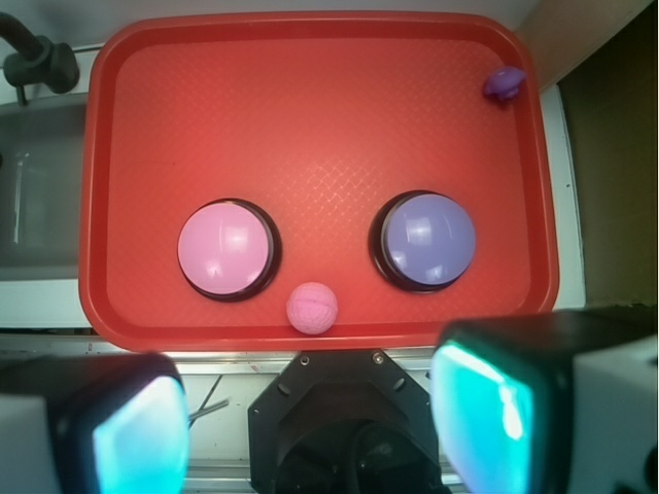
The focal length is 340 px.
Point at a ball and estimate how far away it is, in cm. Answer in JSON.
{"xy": [312, 308], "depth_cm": 25.6}
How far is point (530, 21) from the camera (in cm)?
29.1
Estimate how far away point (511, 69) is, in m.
0.290
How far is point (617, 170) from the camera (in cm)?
26.6
